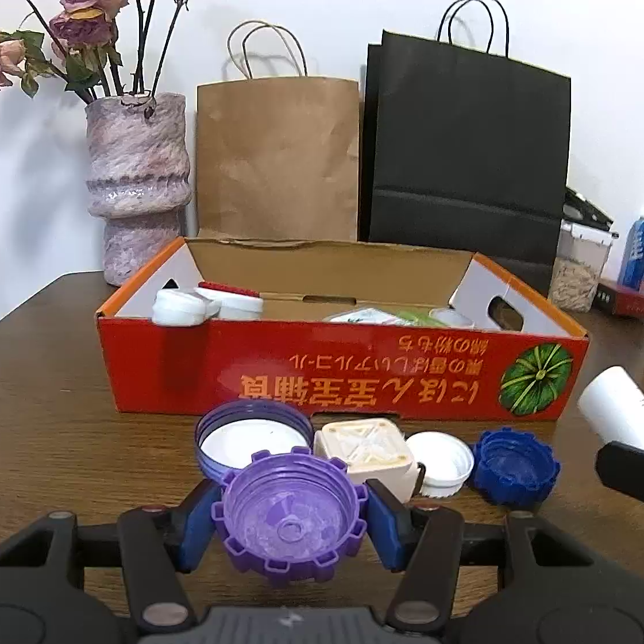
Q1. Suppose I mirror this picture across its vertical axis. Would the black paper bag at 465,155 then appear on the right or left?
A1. left

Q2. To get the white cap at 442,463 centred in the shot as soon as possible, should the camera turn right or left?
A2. right

